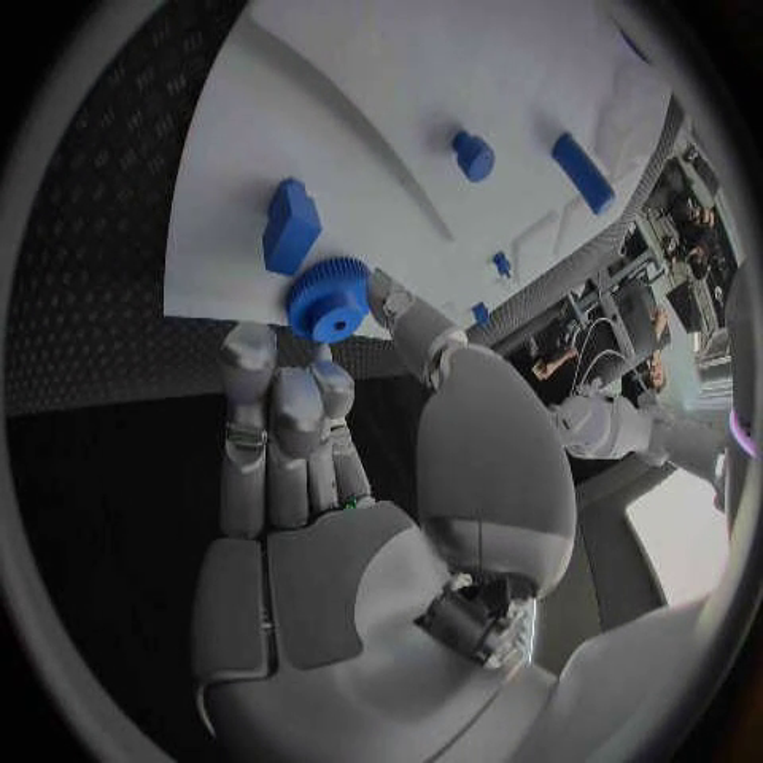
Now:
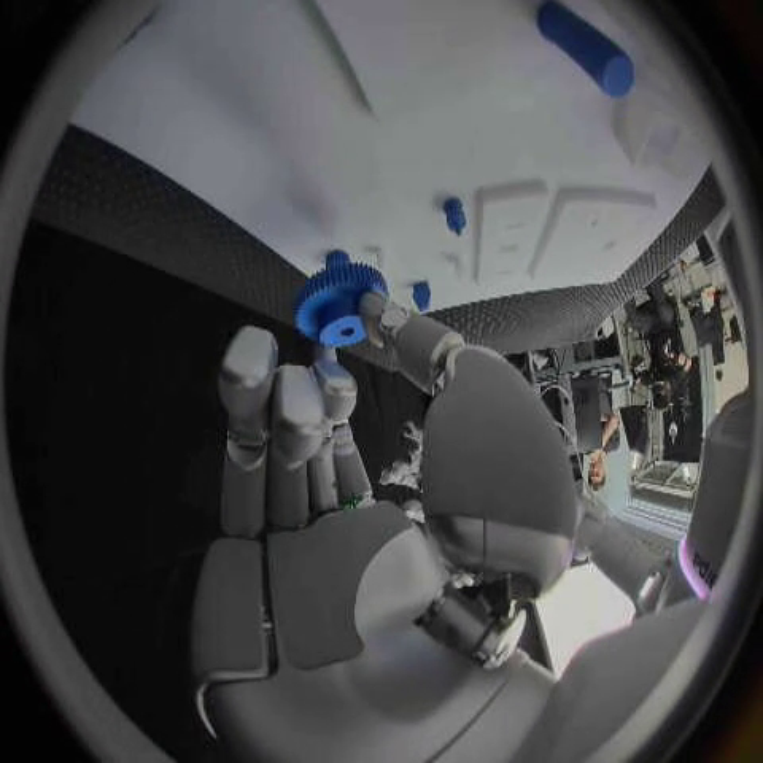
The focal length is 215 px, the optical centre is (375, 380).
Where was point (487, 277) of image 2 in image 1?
[525, 277]
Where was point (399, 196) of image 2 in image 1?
[465, 270]
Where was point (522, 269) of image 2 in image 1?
[548, 256]
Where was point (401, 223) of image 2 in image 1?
[466, 282]
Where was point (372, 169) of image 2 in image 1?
[449, 265]
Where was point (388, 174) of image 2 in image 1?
[459, 263]
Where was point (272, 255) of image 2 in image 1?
[374, 340]
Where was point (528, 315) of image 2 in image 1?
[559, 275]
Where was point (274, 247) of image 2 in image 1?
[378, 336]
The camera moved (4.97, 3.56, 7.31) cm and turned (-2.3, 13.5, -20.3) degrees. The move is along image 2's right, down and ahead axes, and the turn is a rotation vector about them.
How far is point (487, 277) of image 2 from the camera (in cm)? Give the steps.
In image 1: (525, 277)
Lens distortion: too large to triangulate
Depth by eye ≈ 20.3 cm
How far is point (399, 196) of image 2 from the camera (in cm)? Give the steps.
In image 1: (465, 270)
Lens distortion: too large to triangulate
Depth by eye ≈ 12.5 cm
